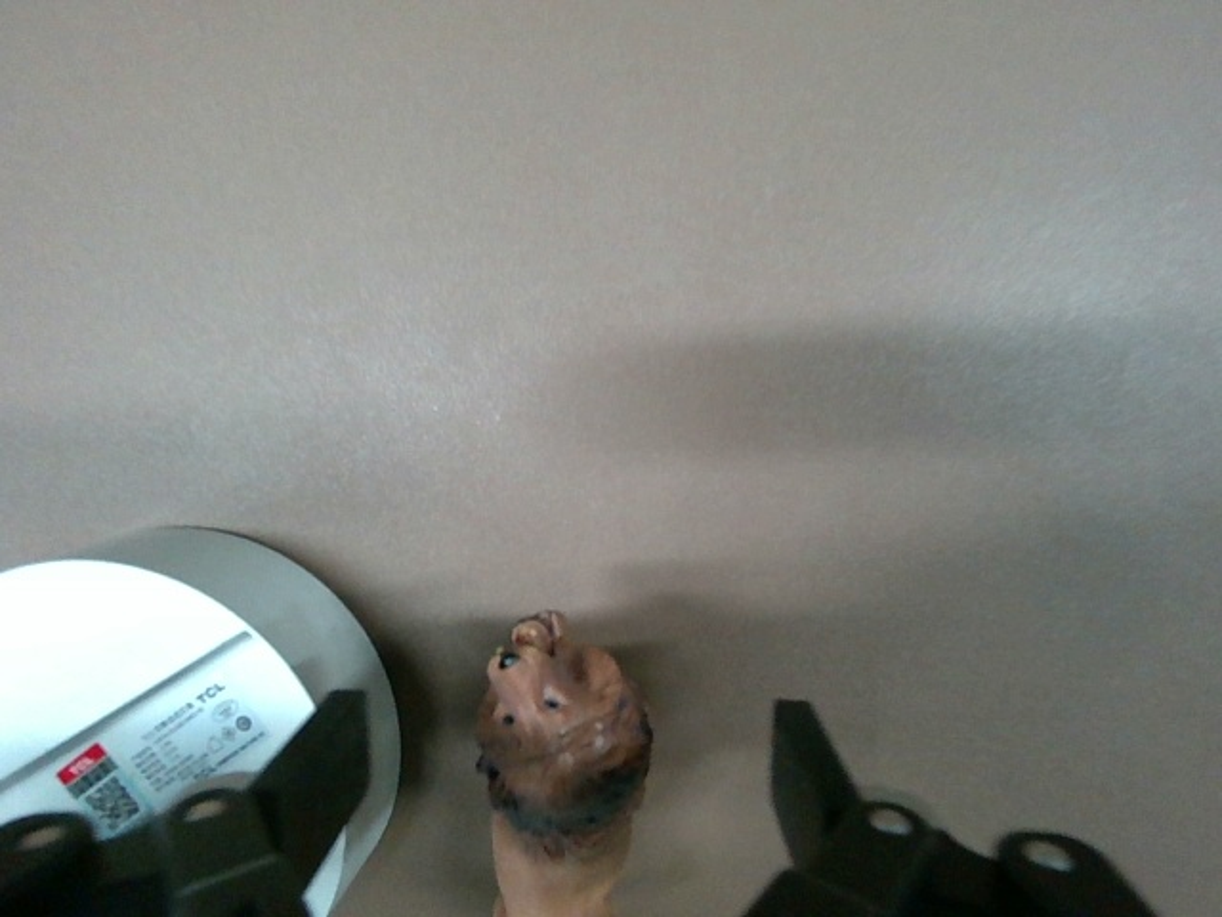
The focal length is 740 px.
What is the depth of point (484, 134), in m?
0.183
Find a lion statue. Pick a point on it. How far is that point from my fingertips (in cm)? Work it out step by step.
Where the fingertips would meet: pixel (570, 746), depth ≈ 16.4 cm
Lion statue: pixel (560, 755), depth ≈ 12.8 cm
Ahead = object depth − fingertip depth = 12.8 − 16.4 = -3.6 cm
Right of the fingertips ≈ 0.1 cm
Down from the fingertips ≈ -1.2 cm
Distance = √(ahead² + right² + down²) = √((-3.6)² + 0.1² + (-1.2)²) = 3.8 cm
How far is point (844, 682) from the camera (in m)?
0.194
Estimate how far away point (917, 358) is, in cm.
18.3
